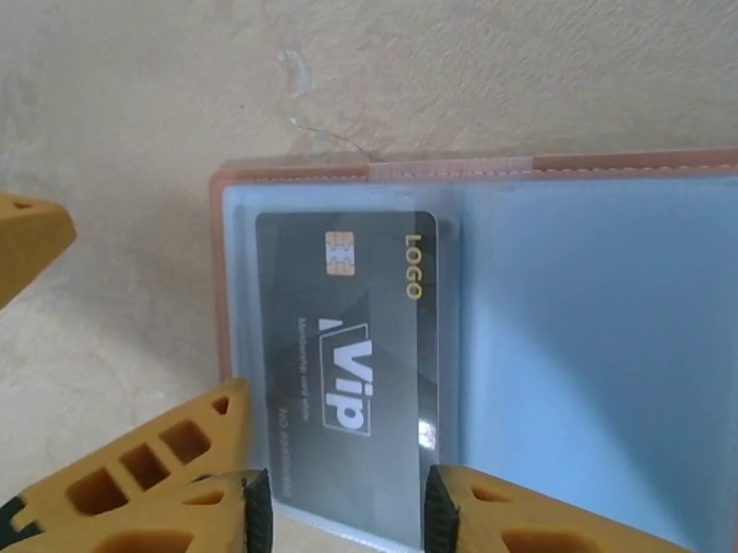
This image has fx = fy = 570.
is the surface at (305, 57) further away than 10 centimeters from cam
Yes
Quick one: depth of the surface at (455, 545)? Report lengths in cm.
About 7.5 centimeters
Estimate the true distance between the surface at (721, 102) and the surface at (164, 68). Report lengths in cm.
About 15.9 centimeters
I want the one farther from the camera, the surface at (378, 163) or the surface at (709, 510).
The surface at (378, 163)
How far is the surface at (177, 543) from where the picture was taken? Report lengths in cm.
About 7.0 centimeters
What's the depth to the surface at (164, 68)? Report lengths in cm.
About 18.8 centimeters
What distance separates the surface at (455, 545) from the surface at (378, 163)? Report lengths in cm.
About 10.0 centimeters
